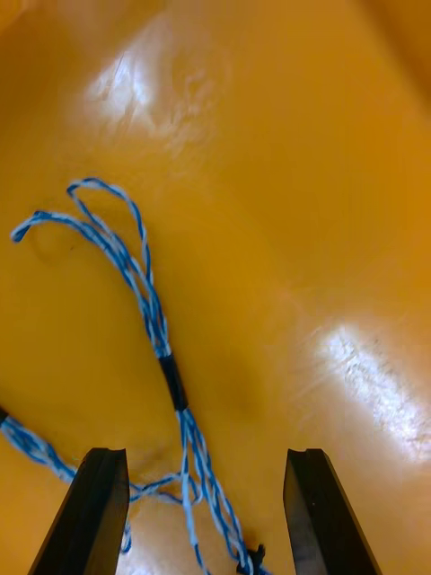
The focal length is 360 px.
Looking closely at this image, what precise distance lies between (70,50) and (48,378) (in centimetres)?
10.7

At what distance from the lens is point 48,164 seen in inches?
4.46

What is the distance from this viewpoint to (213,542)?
0.436 ft

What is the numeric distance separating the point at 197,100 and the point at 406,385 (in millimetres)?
121

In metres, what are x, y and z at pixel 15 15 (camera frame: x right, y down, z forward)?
(-0.059, -0.083, 0.107)

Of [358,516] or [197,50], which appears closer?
[197,50]

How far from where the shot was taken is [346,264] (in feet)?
0.394

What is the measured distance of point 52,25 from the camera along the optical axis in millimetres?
108

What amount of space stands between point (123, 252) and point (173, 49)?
0.066 m

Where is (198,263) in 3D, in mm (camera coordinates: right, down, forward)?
(-3, -8, 119)

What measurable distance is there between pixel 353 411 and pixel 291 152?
9.3 cm

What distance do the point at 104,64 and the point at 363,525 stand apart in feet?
0.611

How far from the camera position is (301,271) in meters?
0.120

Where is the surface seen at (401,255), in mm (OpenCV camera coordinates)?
(66, -11, 120)

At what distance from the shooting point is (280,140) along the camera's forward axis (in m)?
0.114

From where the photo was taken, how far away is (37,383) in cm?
12.3

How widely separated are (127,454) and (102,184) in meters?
0.094

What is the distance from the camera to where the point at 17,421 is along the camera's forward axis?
123mm

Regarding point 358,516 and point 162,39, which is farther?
point 358,516

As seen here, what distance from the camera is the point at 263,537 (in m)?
0.133
